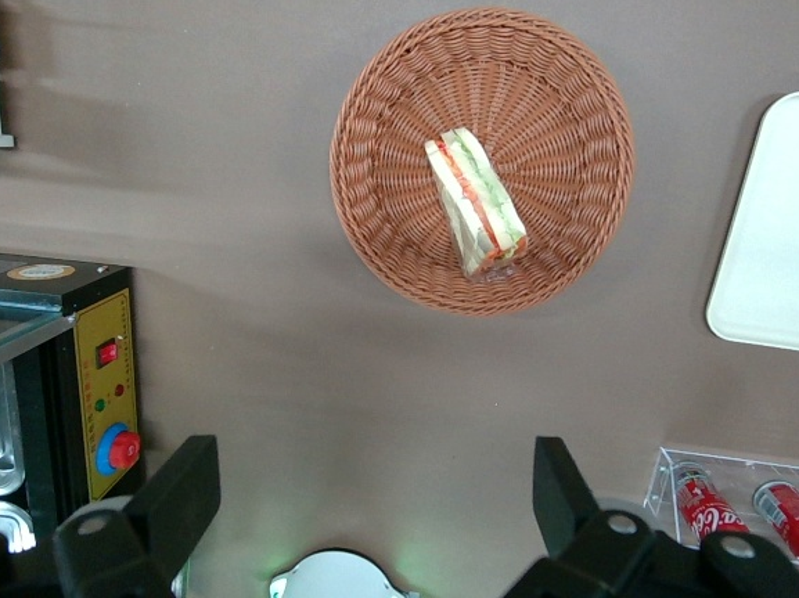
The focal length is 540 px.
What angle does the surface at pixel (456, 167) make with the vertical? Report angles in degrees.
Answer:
46 degrees.
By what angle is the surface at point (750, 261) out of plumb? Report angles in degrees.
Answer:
90 degrees.
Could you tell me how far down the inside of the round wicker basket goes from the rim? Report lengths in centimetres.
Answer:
4.5 centimeters.
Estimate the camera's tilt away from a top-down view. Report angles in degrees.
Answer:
19 degrees.
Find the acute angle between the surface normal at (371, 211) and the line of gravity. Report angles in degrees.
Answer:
54 degrees.
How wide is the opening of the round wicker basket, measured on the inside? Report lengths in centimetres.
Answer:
27.6 centimeters.
